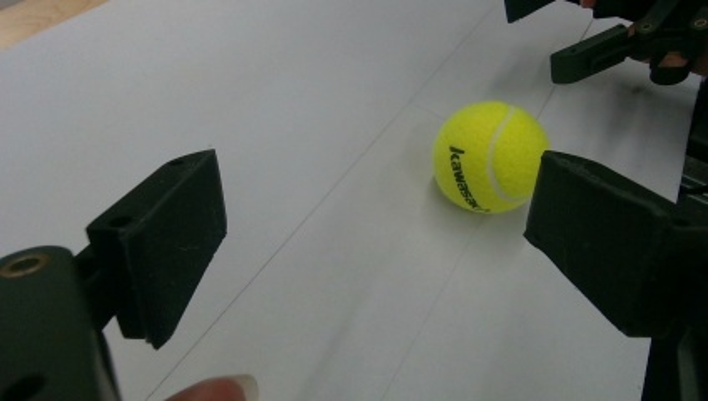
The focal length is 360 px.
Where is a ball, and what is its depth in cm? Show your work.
Location: (488, 154)
Endpoints: (468, 209), (506, 103)
Span in the image = √((506 − 468)² + (209 − 103)²) = 113 px
True span ≈ 6.4 cm
Depth = focal length × true span / span in the image = 360 × 6.4 / 113 = 20.4 cm
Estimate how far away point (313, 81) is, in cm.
30.1
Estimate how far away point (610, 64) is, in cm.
22.0
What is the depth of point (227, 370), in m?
0.179
